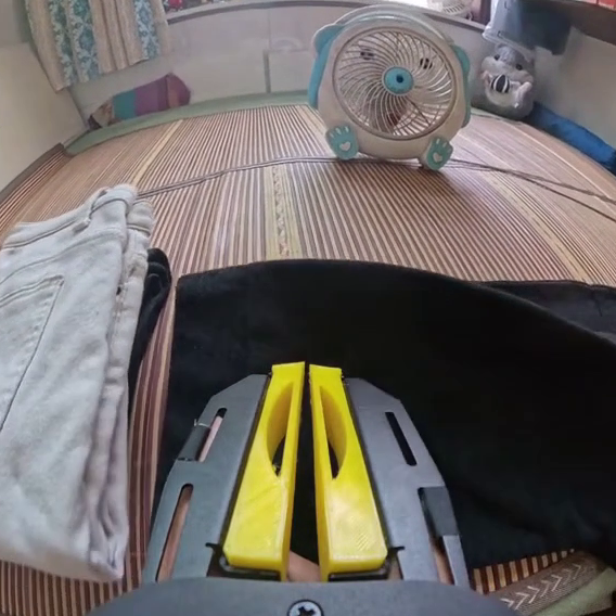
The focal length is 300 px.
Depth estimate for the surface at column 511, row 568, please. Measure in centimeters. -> 15.9 centimeters
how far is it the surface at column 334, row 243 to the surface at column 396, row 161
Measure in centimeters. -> 38.1 centimeters
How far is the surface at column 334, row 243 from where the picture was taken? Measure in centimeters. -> 41.9 centimeters
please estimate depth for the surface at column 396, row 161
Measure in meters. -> 0.656 meters
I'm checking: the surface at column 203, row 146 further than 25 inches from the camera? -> yes
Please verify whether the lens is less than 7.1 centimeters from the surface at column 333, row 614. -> yes
